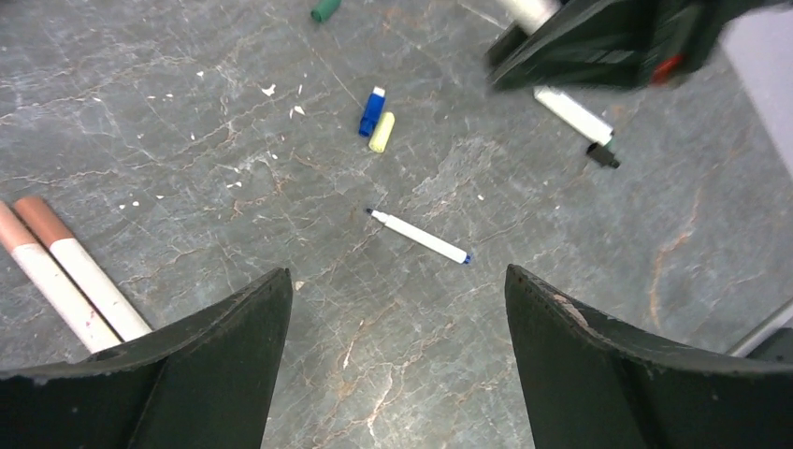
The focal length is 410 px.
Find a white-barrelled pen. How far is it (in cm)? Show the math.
Location: (420, 236)
Opposite edges: (366, 209), (470, 261)
Size in pixels = sqrt((470 - 366)^2 + (261 - 209)^2) = 116 px
Physical size ≈ 9.0 cm
Depth = focal length * physical size / size in pixels = 410 * 9.0 / 116 = 31.8 cm
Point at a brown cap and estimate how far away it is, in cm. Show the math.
Location: (31, 208)
Opposite edges: (23, 198), (58, 239)
Size in pixels = sqrt((58 - 23)^2 + (239 - 198)^2) = 54 px
Physical size ≈ 3.0 cm
Depth = focal length * physical size / size in pixels = 410 * 3.0 / 54 = 22.8 cm
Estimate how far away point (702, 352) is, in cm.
7.3
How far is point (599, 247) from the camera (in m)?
0.369
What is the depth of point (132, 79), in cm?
26.2
